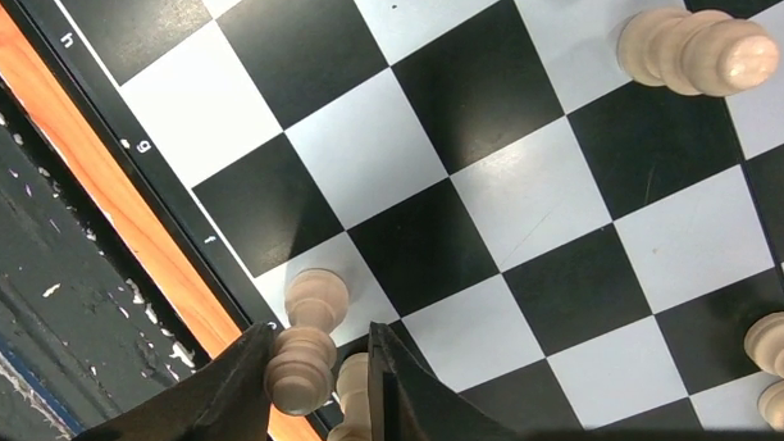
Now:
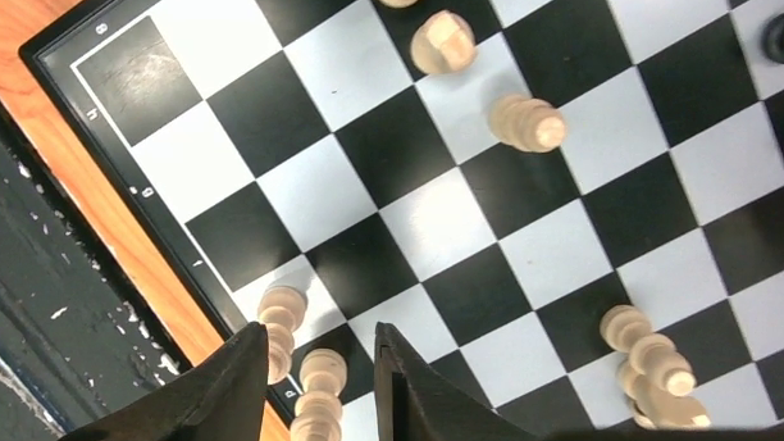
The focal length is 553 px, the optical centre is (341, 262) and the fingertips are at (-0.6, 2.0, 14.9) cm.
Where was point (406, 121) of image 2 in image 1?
[497, 49]
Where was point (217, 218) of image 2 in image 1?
[233, 182]
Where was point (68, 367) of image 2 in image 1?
[67, 352]
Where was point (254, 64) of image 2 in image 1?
out of view
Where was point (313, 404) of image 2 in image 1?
out of view
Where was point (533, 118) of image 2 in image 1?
[719, 40]
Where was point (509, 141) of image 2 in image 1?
[653, 79]
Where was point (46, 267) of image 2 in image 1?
[33, 236]
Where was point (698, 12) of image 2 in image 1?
out of view
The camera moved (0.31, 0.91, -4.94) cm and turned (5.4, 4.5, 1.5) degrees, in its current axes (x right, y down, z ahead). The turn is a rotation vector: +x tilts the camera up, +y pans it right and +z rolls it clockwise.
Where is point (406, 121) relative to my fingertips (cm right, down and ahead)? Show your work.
Match in image 1: (497, 49)
Lens distortion: small
Corrected for the turn = (497, 49) rotated by (-5.4, -4.5, -1.5) degrees = (442, 107)
Shift in x = 442 - 406 = 36 px
Pixels from centre = 442 - 341 = 101 px
Depth = (focal length · move right - pixels from centre · move ahead) / shift = (553 · 0.31 - 101 · (-4.94)) / 36 = (171.43 - (-498.94)) / 36 = 670.37 / 36 = 18.6 cm
Right of the camera = (x - centre x) · depth / focal length = (406 - 341) · 18.6 / 553 = 2.2 cm
Down from the camera = (y - centre y) · depth / focal length = (121 - 262) · 18.6 / 553 = -4.7 cm
Offset = (right, down, depth) - fingertips = (2.2, -4.7, 18.6) - (-0.6, 2.0, 14.9) = (2.8, -6.7, 3.7) cm
Between the fingers? no
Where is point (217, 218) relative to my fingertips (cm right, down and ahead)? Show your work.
Match in image 1: (233, 182)
Lens distortion: small
Corrected for the turn = (233, 182) rotated by (-5.4, -4.5, -1.5) degrees = (187, 237)
Shift in x = 187 - 217 = -30 px
Pixels from centre = 187 - 341 = -154 px
Depth = (focal length · move right - pixels from centre · move ahead) / shift = (553 · 0.31 - (-154) · (-4.94)) / (-30) = (171.43 - 760.76) / (-30) = -589.33 / (-30) = 19.6 cm
Right of the camera = (x - centre x) · depth / focal length = (217 - 341) · 19.6 / 553 = -4.4 cm
Down from the camera = (y - centre y) · depth / focal length = (218 - 262) · 19.6 / 553 = -1.6 cm
Offset = (right, down, depth) - fingertips = (-4.4, -1.6, 19.6) - (-0.6, 2.0, 14.9) = (-3.8, -3.6, 4.7) cm
Between the fingers? no
